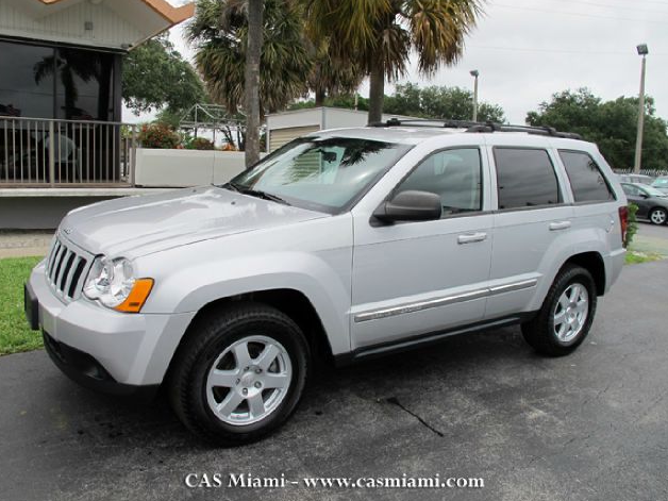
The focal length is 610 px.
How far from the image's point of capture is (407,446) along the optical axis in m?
3.39

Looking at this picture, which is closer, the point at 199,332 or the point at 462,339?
the point at 199,332

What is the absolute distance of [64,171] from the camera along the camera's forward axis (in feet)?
34.6

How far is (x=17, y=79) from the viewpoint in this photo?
10282mm

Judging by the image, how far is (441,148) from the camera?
408 centimetres

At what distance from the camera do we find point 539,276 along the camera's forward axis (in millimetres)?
4585

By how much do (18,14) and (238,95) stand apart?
878 cm

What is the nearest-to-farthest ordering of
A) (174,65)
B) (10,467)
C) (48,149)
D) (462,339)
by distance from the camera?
(10,467)
(462,339)
(48,149)
(174,65)

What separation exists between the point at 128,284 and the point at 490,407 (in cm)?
242

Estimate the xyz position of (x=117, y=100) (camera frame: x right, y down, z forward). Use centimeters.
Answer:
(-398, -276, 1123)

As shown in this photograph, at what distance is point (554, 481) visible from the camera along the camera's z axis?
10.1 feet

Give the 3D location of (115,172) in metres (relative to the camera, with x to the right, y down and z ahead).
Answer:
(-3.98, -1.41, 11.10)

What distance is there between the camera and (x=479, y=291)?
418 centimetres

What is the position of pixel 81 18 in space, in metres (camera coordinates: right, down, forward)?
(-4.37, -4.01, 10.56)

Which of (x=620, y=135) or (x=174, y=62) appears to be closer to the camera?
(x=174, y=62)

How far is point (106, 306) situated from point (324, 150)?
6.74ft

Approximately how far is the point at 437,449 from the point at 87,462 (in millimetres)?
1838

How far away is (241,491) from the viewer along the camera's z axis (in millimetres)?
2889

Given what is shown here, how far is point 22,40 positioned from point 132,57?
25279 mm

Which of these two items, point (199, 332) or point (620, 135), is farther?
point (620, 135)

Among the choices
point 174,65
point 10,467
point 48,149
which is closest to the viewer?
point 10,467

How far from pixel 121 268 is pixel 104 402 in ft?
3.92

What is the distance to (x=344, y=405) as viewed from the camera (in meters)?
3.90
